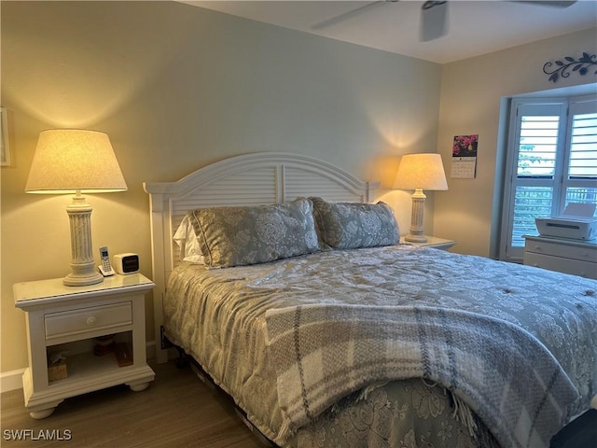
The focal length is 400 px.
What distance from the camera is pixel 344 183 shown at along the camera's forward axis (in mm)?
3484

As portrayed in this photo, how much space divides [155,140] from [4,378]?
1.62 meters

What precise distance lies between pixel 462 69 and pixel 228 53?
7.80ft

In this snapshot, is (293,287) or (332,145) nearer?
(293,287)

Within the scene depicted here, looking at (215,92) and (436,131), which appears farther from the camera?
(436,131)

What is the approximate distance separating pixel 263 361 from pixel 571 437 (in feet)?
3.73

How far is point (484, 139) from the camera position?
3799 mm

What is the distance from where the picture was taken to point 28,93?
87.1 inches

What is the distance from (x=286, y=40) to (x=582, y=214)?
268 centimetres

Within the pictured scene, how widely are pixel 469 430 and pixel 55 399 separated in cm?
194

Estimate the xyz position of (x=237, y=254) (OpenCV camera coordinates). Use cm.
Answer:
(-36, 18, 239)

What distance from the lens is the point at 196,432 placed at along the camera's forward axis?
6.33ft

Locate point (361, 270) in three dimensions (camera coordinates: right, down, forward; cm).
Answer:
(36, 26, 229)

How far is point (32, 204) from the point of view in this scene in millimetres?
2266

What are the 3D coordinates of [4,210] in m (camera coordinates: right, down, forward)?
(-1.60, -0.07, 2.20)

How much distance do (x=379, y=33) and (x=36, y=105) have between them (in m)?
2.45

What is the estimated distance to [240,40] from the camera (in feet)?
9.41

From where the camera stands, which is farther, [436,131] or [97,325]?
[436,131]

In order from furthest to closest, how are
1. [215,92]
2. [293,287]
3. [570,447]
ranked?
[215,92] → [293,287] → [570,447]

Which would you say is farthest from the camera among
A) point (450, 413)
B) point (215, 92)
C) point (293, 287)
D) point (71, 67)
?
point (215, 92)

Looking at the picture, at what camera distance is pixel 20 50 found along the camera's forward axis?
2.17m

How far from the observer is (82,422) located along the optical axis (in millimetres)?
1992

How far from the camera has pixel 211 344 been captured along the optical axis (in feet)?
6.48
